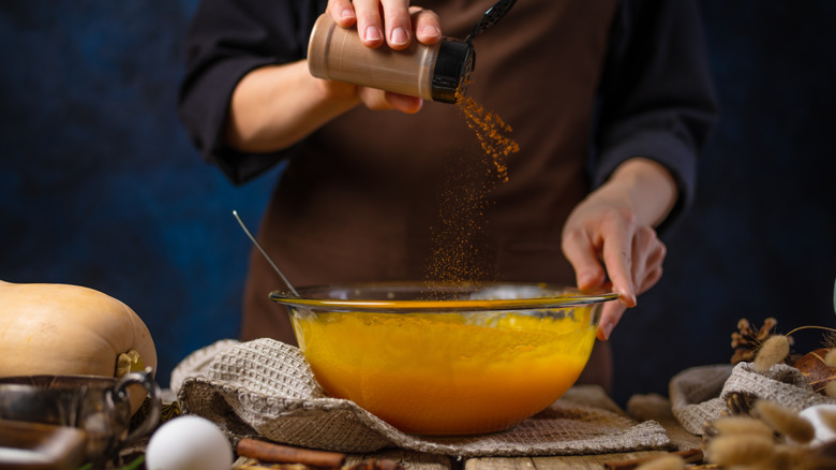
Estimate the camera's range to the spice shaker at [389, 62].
I'd estimate 71.6 cm.
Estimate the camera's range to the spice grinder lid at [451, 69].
I'd estimate 70.0 cm.
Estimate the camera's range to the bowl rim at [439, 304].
I'd estimate 65.4 cm.
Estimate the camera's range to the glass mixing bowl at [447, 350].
I'd estimate 67.1 cm.
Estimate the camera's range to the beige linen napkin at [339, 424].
I'd estimate 66.1 cm.
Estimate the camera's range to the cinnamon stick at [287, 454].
I'd estimate 64.0 cm.
